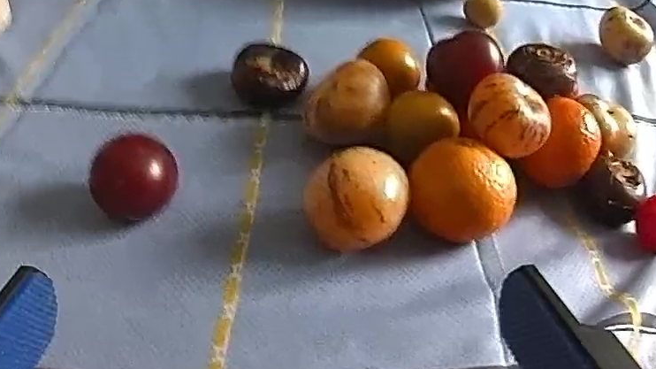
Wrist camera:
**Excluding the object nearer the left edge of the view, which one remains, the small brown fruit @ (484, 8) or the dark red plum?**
the small brown fruit

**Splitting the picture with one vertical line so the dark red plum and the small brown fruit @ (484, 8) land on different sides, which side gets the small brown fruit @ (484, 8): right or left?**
right

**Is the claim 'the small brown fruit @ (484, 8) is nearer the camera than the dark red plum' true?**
no

